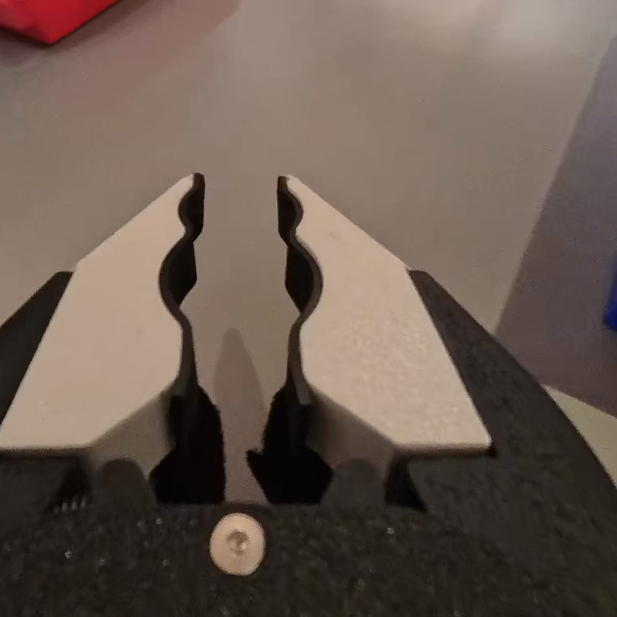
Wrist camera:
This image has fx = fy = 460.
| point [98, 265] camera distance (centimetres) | 9.1 |
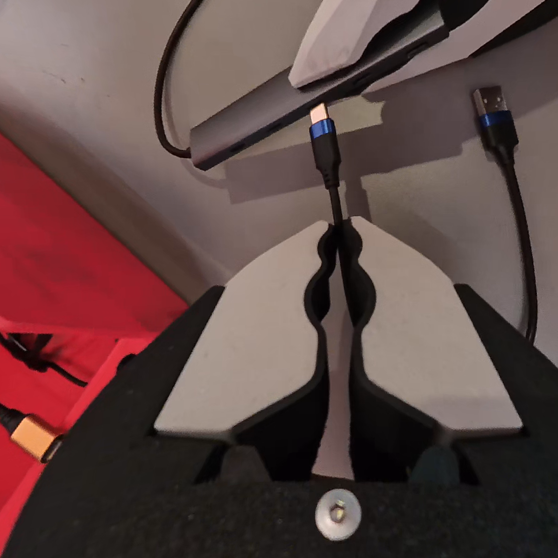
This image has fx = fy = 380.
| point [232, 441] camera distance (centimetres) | 6.6 |
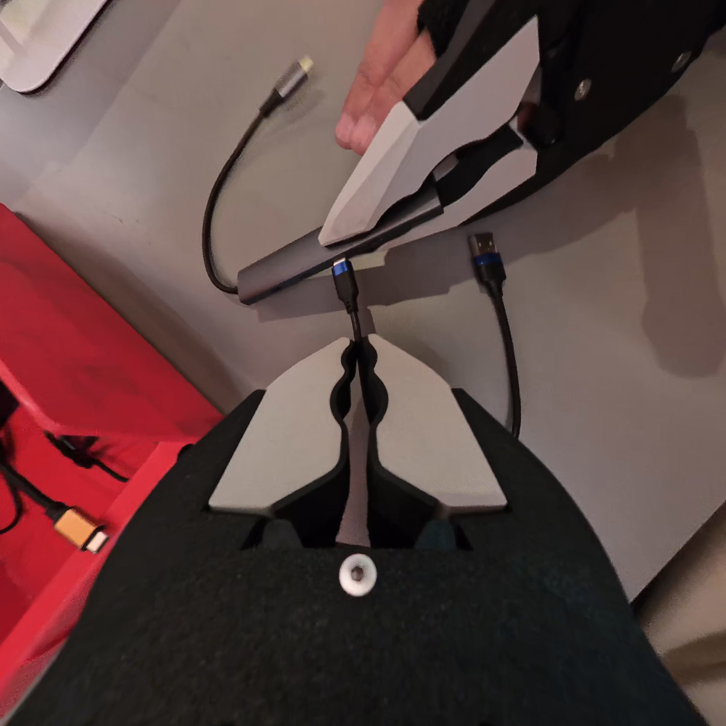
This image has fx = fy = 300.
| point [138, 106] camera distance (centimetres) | 23.2 |
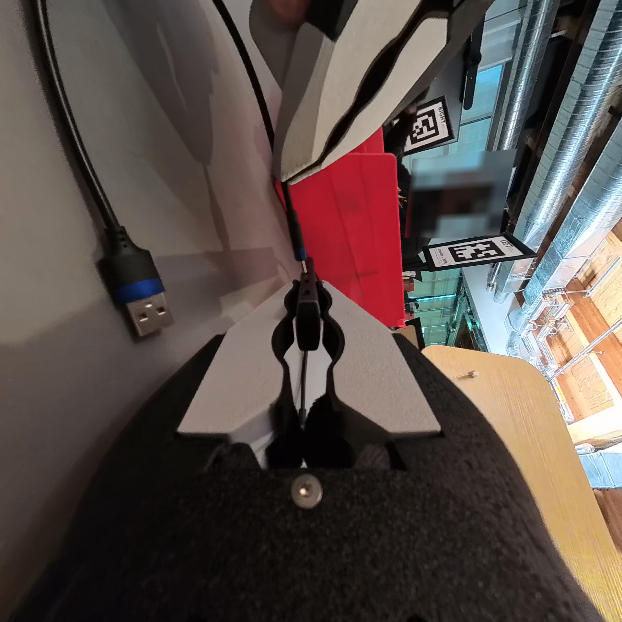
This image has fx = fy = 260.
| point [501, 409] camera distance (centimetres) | 38.1 |
